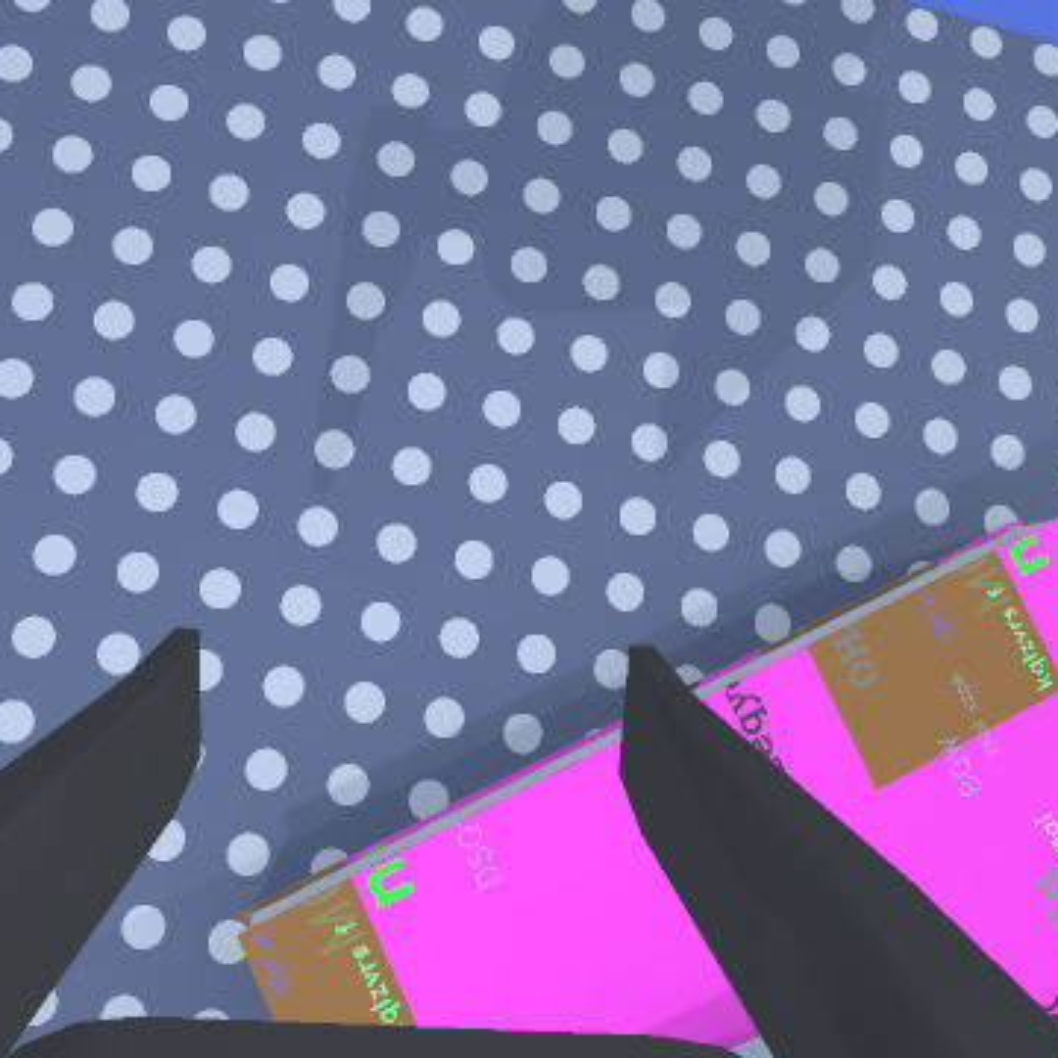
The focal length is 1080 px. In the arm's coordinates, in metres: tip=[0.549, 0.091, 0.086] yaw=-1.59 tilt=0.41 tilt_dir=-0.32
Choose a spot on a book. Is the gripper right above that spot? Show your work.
Book: at (936, 759)
Going straight down, the gripper lands at: (373, 698)
Offset right in the image: about 0.119 m
Offset up in the image: about -0.008 m
Image right, in the arm's axes = (cos(yaw), sin(yaw)) = (cos(-1.59), sin(-1.59)) = (-0.019, -1.000)
Image up, in the arm's axes = (-sin(yaw), cos(yaw)) = (1.000, -0.019)
Move = offset right * image right + offset up * image up = 0.119 * (-0.019, -1.000) + (-0.008) * (1.000, -0.019) = (-0.010, -0.119) m
New position = tip + move = (0.549, 0.091) + (-0.010, -0.119) = (0.539, -0.028) m
Distance to move = sqrt((-0.010)^2 + (-0.119)^2) = 0.119 m
Lined up (within 0.02 m)? 0.119 >= 0.02, so no
